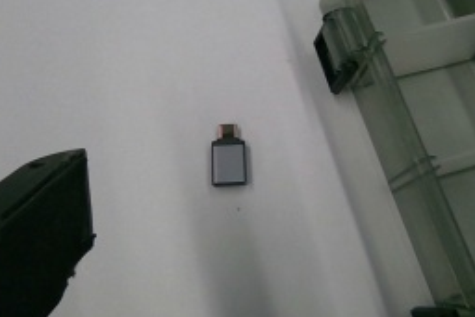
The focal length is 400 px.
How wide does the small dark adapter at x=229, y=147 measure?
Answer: 0.6 inches.
